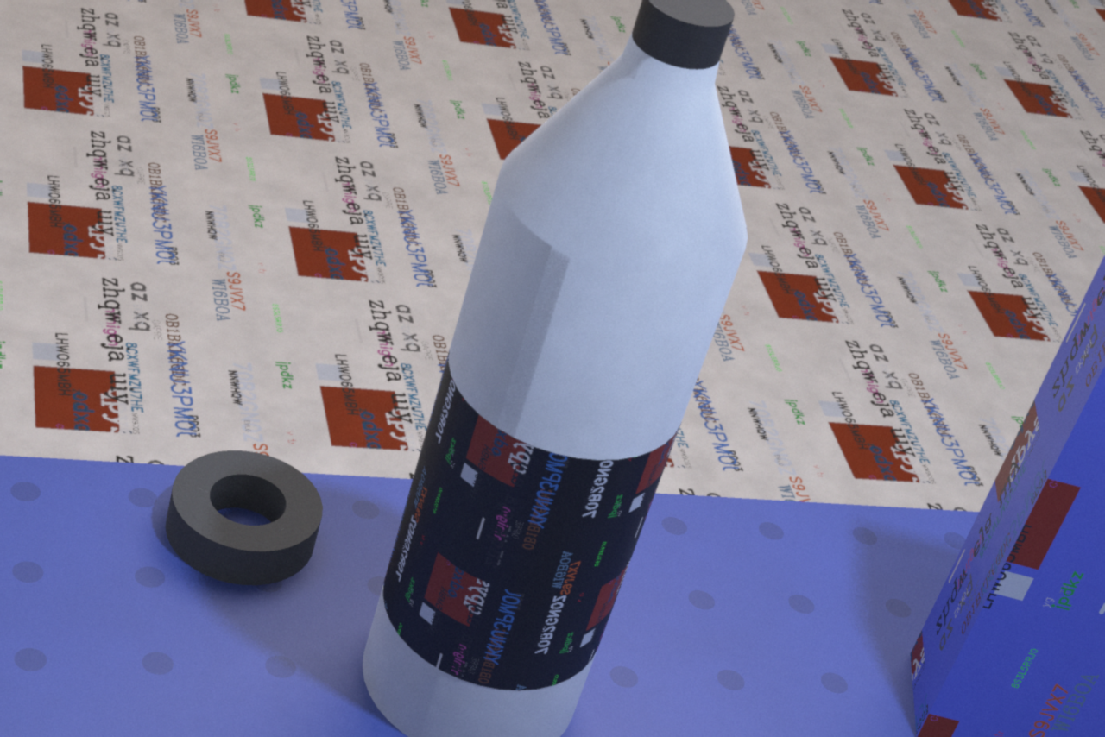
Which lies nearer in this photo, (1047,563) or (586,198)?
(586,198)

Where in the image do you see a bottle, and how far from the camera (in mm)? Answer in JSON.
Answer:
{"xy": [563, 391], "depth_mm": 731}

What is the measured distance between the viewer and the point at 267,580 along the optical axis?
0.88 m

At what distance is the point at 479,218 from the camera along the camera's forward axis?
112.44 inches

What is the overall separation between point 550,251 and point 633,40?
0.241ft

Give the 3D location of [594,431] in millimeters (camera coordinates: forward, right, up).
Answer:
(740, 14, -21)

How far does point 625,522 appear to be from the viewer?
780 millimetres

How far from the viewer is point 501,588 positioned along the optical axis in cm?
78.3

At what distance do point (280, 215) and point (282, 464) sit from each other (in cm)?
185.5

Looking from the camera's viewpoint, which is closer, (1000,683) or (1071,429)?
(1071,429)

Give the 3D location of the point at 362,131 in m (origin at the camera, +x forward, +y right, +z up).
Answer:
(2.957, -0.261, 0.325)

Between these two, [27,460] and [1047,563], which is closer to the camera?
[1047,563]

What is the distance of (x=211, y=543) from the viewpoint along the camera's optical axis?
87.0 cm

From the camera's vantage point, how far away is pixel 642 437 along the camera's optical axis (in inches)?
29.56

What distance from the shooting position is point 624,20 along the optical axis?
11.273ft

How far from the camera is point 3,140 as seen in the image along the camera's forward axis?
8.919ft

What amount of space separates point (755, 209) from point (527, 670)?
2299 mm

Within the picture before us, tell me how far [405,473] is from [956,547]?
55.83 inches
